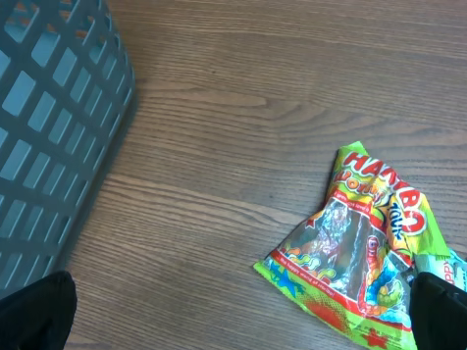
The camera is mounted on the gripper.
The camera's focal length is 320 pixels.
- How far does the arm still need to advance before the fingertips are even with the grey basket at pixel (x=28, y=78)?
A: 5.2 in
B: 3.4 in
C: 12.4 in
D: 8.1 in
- A
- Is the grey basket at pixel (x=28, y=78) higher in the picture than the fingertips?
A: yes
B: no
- A
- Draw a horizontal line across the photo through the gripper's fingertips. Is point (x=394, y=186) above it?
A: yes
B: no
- A
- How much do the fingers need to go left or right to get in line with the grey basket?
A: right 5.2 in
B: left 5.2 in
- B
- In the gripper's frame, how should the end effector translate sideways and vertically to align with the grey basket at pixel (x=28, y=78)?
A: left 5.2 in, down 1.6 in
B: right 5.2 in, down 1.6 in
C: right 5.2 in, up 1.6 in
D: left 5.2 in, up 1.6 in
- D
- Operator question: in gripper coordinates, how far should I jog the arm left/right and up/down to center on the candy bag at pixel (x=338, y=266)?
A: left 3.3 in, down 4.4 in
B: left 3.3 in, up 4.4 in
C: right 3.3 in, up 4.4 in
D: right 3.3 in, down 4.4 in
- D
